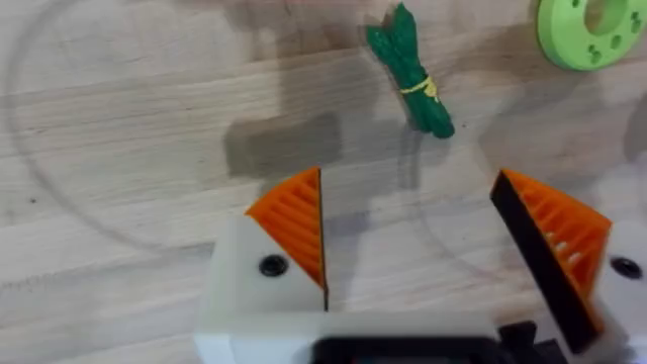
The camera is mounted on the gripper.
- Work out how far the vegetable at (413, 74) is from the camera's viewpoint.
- The camera sees the vegetable at (413, 74) at a depth of 27.8 cm.
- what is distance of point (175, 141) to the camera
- Point (175, 141) appears at a camera distance of 28.0 cm.
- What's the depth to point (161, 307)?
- The z-distance from the camera to point (161, 307) is 31.8 cm.
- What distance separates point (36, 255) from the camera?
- Point (36, 255) has a depth from the camera of 28.7 cm.
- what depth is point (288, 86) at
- From the viewpoint of this photo, point (288, 86) is 28.3 cm away.
